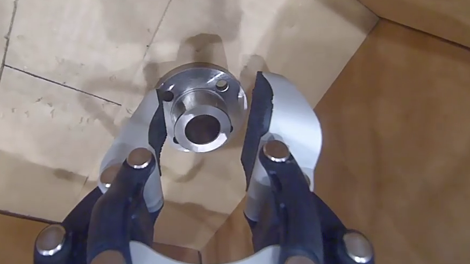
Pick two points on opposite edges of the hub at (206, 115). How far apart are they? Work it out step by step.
Actual span ≈ 4.6 cm
Edges: (195, 62), (214, 149)
Span in pixels = √((214 − 195)² + (149 − 62)²) = 89 px
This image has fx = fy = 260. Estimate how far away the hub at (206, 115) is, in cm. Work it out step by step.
Distance from the camera = focal length × actual span ÷ span in pixels = 260 × 4.6 ÷ 89 = 13.4 cm
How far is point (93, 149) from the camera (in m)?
0.156
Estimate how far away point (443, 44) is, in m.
0.108
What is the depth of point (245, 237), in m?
0.180
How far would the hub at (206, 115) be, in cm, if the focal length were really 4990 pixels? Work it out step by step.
Distance from the camera = focal length × actual span ÷ span in pixels = 4990 × 4.6 ÷ 89 = 257.9 cm
